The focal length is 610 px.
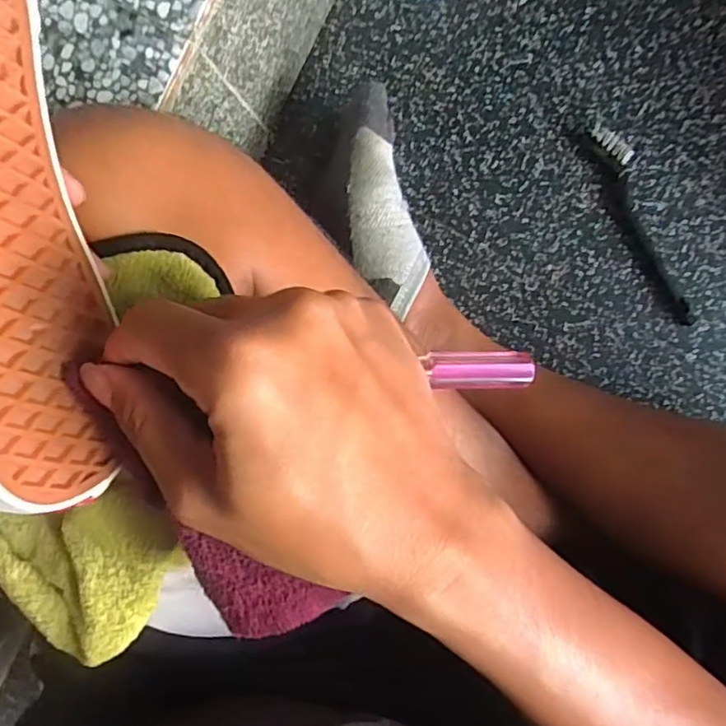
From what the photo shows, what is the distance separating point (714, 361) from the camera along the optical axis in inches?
19.52

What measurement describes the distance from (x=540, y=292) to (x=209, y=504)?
0.385 metres

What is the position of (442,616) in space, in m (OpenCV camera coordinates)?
(0.025, 0.081, 0.192)

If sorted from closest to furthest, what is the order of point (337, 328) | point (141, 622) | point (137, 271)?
point (337, 328) < point (137, 271) < point (141, 622)

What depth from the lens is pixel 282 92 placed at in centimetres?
48.8

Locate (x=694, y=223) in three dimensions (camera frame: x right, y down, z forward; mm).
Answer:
(268, -113, 489)

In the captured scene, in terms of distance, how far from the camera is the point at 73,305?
0.224 metres

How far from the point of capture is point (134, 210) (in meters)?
0.257

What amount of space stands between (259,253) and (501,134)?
0.295 metres

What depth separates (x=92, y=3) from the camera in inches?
13.27

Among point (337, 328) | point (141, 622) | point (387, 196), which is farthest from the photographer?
point (387, 196)

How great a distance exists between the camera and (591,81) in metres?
0.485

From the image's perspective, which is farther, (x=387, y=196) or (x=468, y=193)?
(x=468, y=193)

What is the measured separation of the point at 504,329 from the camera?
509 mm

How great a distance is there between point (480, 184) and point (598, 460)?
238mm

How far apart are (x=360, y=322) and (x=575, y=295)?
34.9cm

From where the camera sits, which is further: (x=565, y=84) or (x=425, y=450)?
(x=565, y=84)

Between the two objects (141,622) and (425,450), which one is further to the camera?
(141,622)

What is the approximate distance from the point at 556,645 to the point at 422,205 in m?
0.375

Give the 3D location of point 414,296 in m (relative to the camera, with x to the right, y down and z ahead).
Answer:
(0.039, -0.050, 0.455)

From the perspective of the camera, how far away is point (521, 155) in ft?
1.619

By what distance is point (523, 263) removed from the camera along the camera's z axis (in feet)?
1.648

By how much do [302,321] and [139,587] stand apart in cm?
18.0
